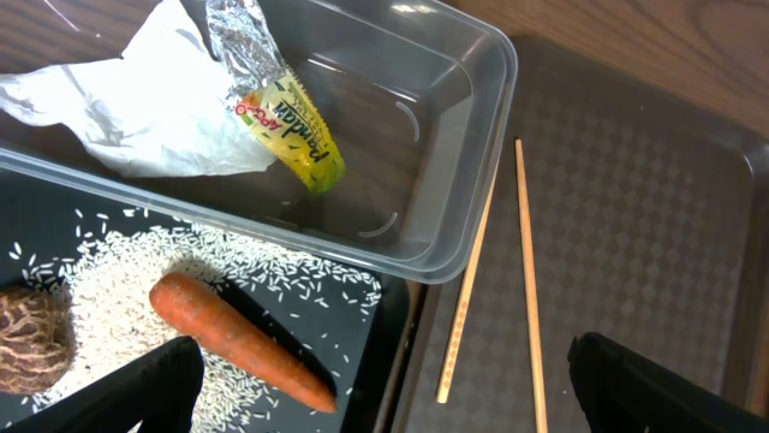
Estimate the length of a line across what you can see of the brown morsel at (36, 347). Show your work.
True size ≈ 5.5 cm
Opposite edges: (36, 291), (36, 392)
Size in the image = 392 - 291 = 101 px
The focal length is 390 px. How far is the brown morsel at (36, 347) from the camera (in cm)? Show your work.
Distance = focal length * true size / size in the image = 390 * 5.5 / 101 = 21.2 cm
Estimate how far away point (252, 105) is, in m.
0.230
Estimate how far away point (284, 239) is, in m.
0.172
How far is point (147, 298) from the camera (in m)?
0.238
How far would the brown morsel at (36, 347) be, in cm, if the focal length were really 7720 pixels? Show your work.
Distance = focal length * true size / size in the image = 7720 * 5.5 / 101 = 420.4 cm
